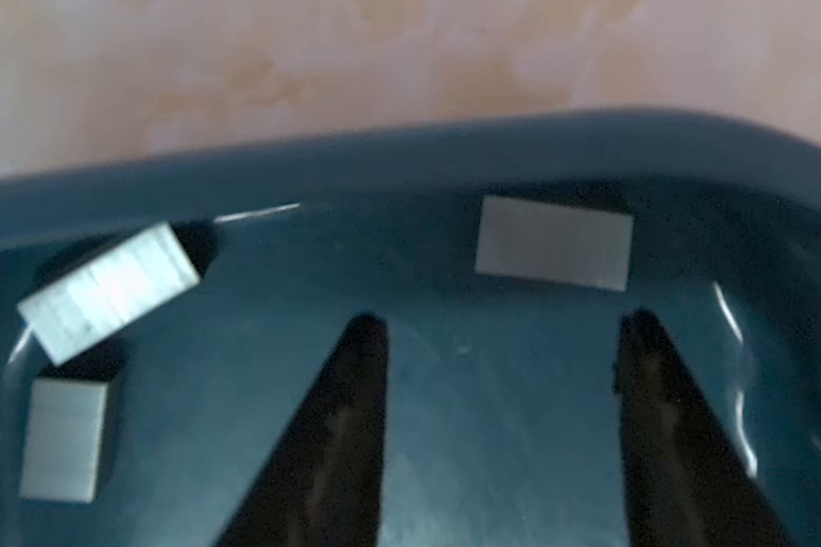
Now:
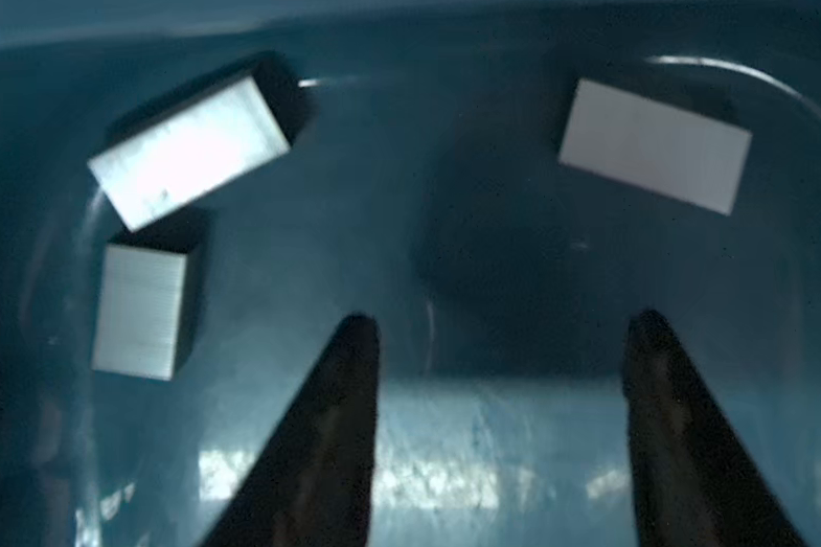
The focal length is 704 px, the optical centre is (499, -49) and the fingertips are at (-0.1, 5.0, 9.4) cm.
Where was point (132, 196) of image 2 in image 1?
[58, 333]
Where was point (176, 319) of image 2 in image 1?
[98, 444]
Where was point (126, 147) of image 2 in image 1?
[52, 290]
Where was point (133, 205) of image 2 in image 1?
[58, 341]
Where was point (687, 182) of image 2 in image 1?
[585, 269]
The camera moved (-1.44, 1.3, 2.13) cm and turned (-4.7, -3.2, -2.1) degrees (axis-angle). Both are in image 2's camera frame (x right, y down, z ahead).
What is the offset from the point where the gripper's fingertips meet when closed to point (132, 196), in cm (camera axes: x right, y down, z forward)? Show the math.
Same point in image 1: (58, 333)
Lens distortion: small, but non-square pixels can throw off triangulation
Depth by eye ≈ 10.4 cm
Right of the camera ≈ -5.4 cm
Down from the camera ≈ 3.4 cm
Offset = (right, down, depth) - fingertips = (-5.4, 3.4, 10.4) - (-0.1, 5.0, 9.4) = (-5.3, -1.6, 1.0) cm
Would the fingertips close on that exact spot? no
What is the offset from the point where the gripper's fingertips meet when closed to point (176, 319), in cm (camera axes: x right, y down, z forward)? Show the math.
Same point in image 1: (98, 444)
Lens distortion: small
With the camera's turn undone = (98, 444) rotated by (4.7, 3.2, 2.1) degrees = (151, 337)
Parallax in x = 151 - 176 = -25 px
Pixels from centre = 151 - 499 = -348 px
Depth = (focal length × move right - pixels from centre × move ahead) / parallax = (704 × (-1.44) - (-348) × 2.13) / (-25) = (-1013.76 - (-741.24)) / (-25) = -272.52 / (-25) = 10.9 cm
Right of the camera ≈ -5.0 cm
Down from the camera ≈ 5.3 cm
Offset = (right, down, depth) - fingertips = (-5.0, 5.3, 10.9) - (-0.1, 5.0, 9.4) = (-4.9, 0.3, 1.5) cm
Would the fingertips close on that exact spot? maybe
